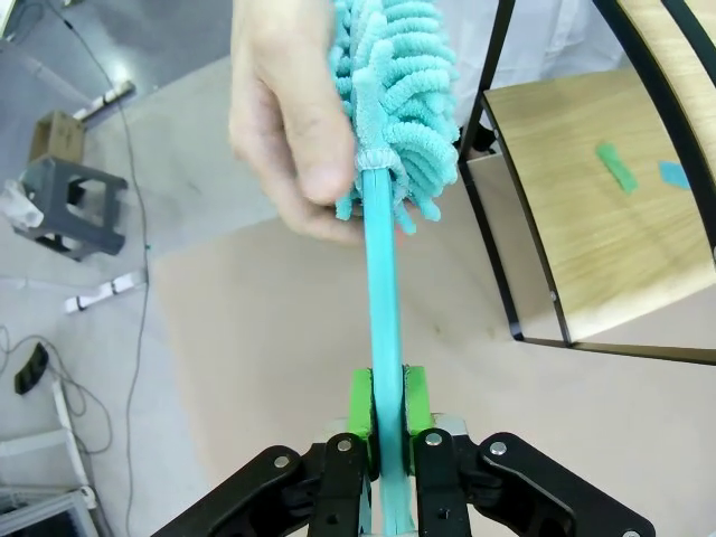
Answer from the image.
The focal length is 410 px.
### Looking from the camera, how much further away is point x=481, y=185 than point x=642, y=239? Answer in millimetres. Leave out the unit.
185

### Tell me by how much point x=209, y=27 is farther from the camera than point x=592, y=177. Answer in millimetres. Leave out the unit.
1369

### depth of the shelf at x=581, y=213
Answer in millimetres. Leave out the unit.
265

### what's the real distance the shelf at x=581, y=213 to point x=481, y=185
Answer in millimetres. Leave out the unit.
187

